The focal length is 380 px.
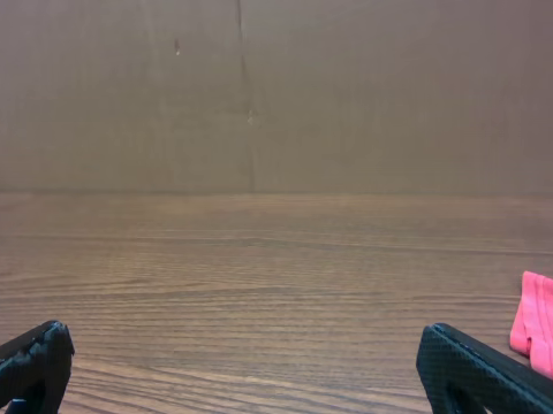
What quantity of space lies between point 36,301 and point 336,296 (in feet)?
1.087

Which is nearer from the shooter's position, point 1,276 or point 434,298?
point 434,298

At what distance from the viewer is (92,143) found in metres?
0.633

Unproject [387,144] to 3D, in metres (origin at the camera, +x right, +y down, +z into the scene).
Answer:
(0.167, -0.095, 0.581)

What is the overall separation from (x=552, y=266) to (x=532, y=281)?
2.68 inches

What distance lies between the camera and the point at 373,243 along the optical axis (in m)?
0.484

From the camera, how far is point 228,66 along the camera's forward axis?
553 millimetres

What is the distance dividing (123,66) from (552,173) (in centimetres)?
66.4

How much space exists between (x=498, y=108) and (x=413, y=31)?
16.2cm

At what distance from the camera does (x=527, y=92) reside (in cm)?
53.1

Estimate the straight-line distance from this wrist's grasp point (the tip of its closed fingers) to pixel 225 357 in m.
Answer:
0.252

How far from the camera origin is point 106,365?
1.037 feet

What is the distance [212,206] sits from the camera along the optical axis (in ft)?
1.977

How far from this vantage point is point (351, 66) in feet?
1.763

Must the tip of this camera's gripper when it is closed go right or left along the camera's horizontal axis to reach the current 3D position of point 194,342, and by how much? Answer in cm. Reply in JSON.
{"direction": "left", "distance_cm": 6.8}

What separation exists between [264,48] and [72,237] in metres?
0.394

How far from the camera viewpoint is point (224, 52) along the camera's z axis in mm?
544

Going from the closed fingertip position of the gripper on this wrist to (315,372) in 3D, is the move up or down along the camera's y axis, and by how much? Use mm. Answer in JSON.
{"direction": "down", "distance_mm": 101}

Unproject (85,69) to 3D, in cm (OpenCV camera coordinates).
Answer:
(-30.8, -22.3, 57.5)

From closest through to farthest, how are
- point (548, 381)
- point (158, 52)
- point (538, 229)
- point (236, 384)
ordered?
1. point (548, 381)
2. point (236, 384)
3. point (538, 229)
4. point (158, 52)

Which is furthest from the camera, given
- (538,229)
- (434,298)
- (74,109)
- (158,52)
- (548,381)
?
(74,109)

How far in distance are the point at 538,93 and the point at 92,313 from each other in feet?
2.049

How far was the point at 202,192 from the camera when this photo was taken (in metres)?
0.652

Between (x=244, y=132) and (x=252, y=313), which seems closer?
(x=252, y=313)

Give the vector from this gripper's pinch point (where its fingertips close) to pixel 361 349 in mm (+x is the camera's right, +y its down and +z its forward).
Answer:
(81, 89, 237)

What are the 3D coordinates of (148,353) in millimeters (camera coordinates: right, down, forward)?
(-116, 133, 328)
